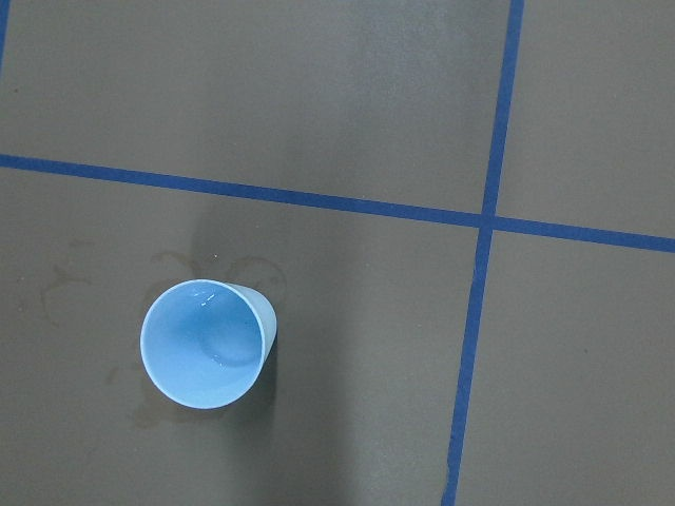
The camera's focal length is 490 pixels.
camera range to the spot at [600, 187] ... 35.4 centimeters
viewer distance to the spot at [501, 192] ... 35.9 centimeters
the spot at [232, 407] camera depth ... 37.5 centimeters
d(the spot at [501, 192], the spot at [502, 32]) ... 11.8 centimeters
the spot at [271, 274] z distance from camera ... 37.2 centimeters
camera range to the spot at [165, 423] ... 37.9 centimeters
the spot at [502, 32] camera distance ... 35.7 centimeters
